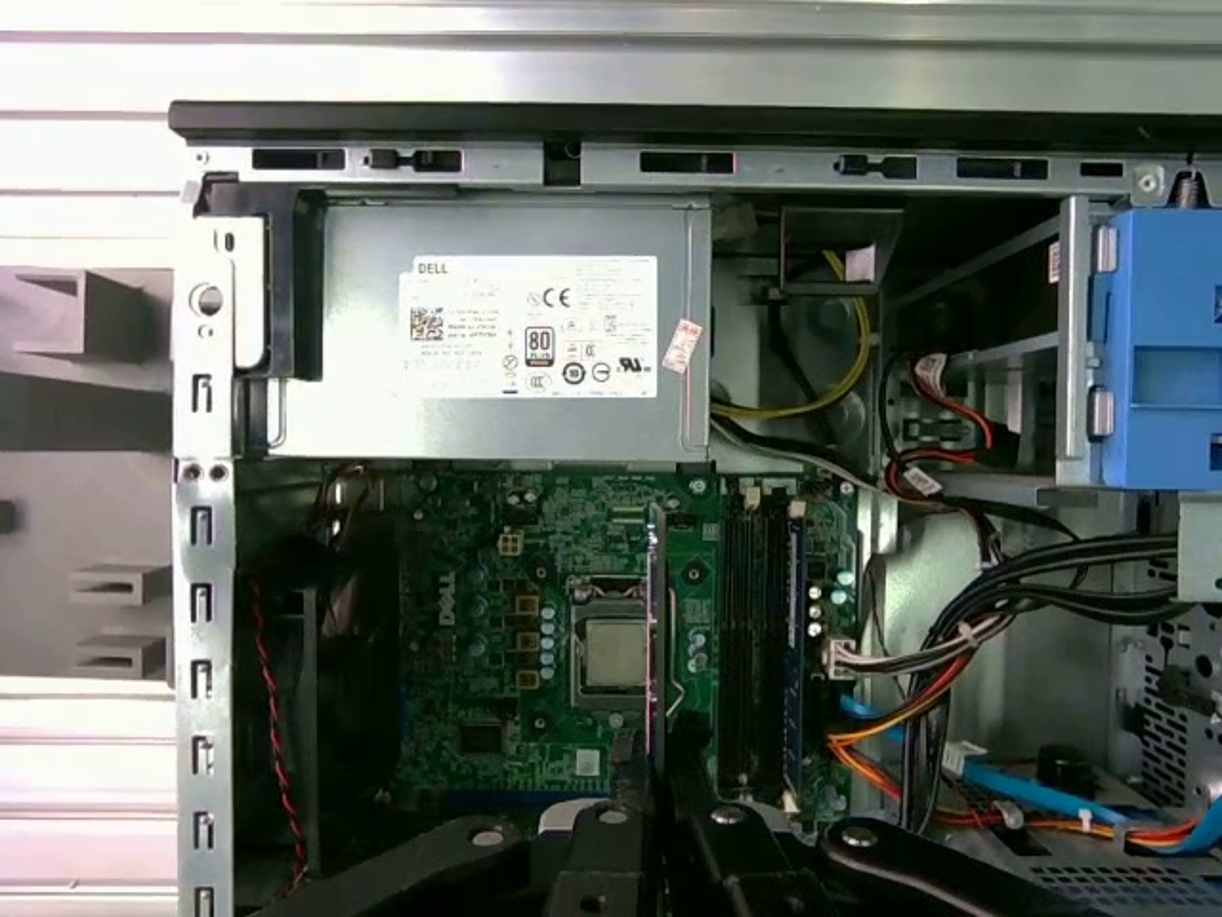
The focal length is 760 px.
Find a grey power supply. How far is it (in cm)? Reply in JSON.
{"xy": [506, 335], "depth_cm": 22.8}
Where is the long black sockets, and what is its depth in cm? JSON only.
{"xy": [755, 633], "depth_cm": 36.7}
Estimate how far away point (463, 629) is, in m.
0.373
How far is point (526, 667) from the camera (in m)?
0.372
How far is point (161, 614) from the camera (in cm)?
37.7
